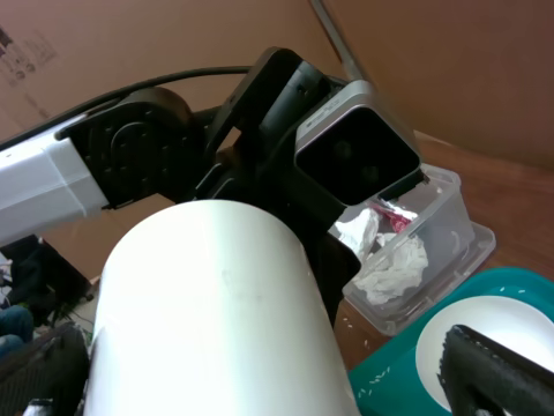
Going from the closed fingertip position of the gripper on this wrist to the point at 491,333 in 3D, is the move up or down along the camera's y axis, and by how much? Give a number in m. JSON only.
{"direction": "down", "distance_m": 0.086}

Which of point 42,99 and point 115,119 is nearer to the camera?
point 115,119

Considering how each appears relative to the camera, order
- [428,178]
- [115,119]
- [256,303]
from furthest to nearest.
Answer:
1. [428,178]
2. [115,119]
3. [256,303]

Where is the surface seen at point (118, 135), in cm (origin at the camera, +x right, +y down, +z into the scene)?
(-9.0, -4.1, 20.9)

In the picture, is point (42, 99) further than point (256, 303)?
Yes

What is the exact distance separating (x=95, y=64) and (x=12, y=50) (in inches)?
5.81

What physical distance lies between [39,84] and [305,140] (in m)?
0.766

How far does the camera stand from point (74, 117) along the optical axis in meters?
0.229

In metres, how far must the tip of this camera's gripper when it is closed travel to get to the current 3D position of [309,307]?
0.016

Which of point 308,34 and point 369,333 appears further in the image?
point 308,34

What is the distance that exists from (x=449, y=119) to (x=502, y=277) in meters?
0.314

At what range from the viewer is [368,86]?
6.15 inches

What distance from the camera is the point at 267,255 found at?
107 mm

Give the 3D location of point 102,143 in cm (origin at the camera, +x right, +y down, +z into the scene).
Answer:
(-10.1, -3.7, 21.2)

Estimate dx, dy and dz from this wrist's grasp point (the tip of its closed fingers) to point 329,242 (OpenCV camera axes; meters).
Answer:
(0.028, -0.018, 0.084)

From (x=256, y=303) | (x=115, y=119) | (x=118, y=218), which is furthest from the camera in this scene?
(x=118, y=218)

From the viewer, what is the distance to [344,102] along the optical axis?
156mm

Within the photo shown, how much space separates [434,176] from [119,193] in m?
0.378

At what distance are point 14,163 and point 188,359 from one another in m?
0.199

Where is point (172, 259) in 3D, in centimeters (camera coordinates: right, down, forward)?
(-2.8, 1.4, 10.1)

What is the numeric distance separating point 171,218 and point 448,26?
0.516 metres

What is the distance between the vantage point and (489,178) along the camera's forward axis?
0.560 meters

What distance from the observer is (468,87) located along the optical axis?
0.541 meters

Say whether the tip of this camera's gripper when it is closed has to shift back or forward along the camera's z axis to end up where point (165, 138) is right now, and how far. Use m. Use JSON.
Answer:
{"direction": "forward", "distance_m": 0.119}

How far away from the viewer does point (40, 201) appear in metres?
0.225

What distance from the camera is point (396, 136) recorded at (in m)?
0.155

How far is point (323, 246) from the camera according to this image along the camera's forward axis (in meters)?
0.172
